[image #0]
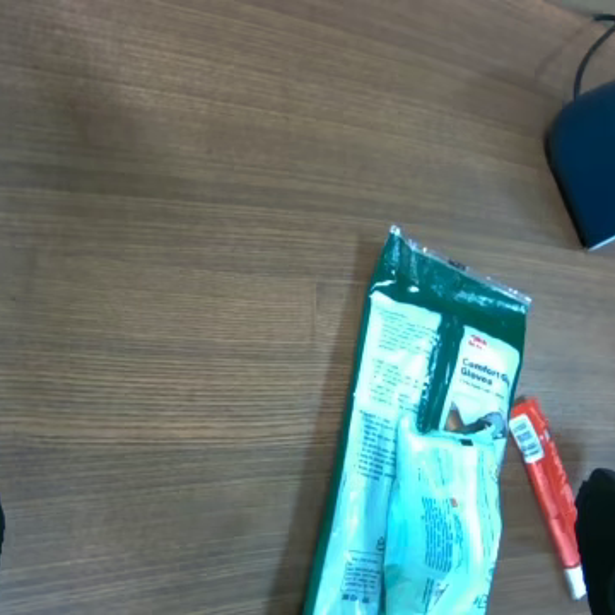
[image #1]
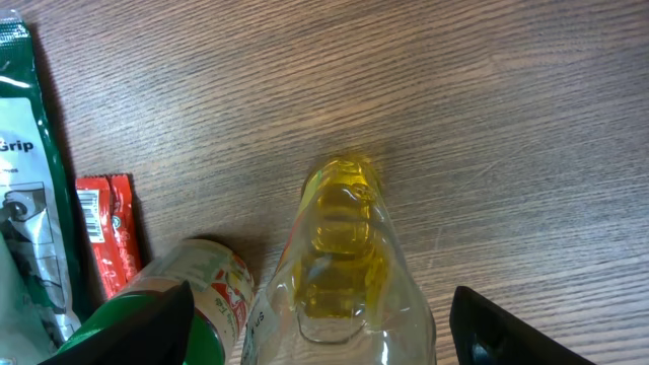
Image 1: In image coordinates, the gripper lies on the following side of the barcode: right.
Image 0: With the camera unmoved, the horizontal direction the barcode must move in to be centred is left.
